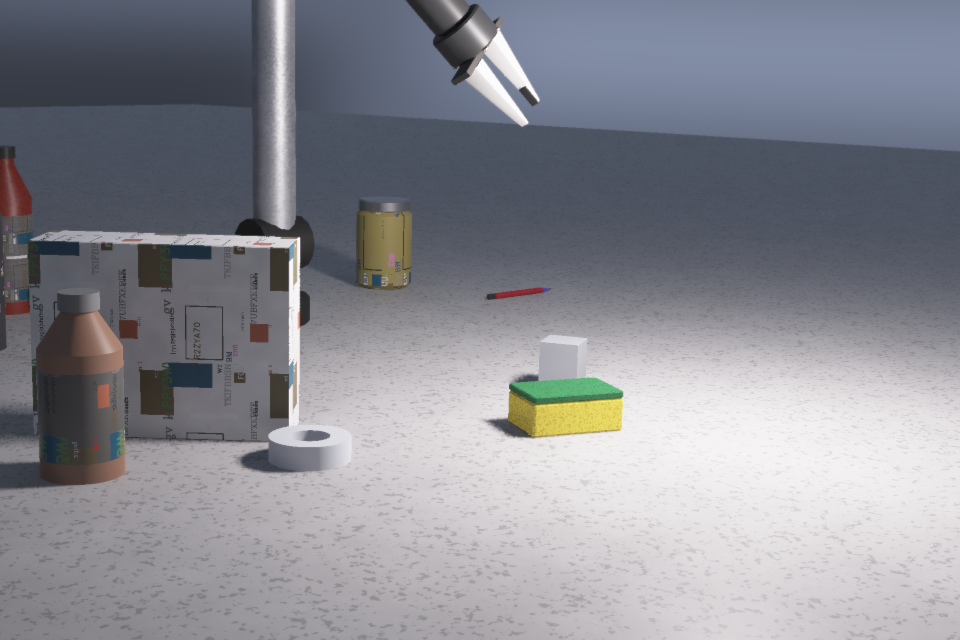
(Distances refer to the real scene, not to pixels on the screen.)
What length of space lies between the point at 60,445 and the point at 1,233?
19.46 inches

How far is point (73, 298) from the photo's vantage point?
996mm

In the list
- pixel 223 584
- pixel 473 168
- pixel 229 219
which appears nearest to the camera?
pixel 223 584

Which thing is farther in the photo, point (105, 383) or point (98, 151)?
point (98, 151)

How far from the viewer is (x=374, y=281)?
6.105ft

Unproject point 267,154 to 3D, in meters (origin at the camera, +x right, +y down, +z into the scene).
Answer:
(-0.240, -0.187, 1.563)

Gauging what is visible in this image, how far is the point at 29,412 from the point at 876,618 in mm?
740

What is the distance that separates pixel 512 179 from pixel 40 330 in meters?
2.538

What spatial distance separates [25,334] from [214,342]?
1.614 feet

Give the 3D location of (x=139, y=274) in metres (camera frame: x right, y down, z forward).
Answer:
(-0.271, -0.036, 1.105)

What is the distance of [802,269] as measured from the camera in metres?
2.166

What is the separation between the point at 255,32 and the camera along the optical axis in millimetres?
1545

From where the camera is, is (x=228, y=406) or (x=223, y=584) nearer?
(x=223, y=584)

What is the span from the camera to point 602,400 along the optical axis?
1184 mm

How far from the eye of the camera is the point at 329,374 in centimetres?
137.2

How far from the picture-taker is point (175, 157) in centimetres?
397.1

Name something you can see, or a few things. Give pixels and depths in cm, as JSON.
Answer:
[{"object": "block", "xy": [562, 358], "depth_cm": 132.3}]

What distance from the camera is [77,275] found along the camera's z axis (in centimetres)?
110.5
